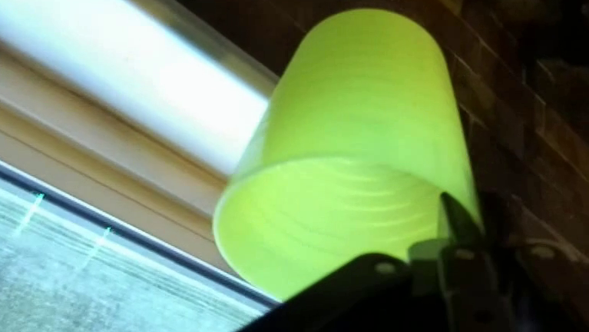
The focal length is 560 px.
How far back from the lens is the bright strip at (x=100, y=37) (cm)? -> 28.4 centimeters
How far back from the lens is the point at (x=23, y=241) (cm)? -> 36.1 centimeters
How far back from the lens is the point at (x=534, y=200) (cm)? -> 46.6 centimeters
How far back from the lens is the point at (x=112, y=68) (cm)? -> 30.2 centimeters
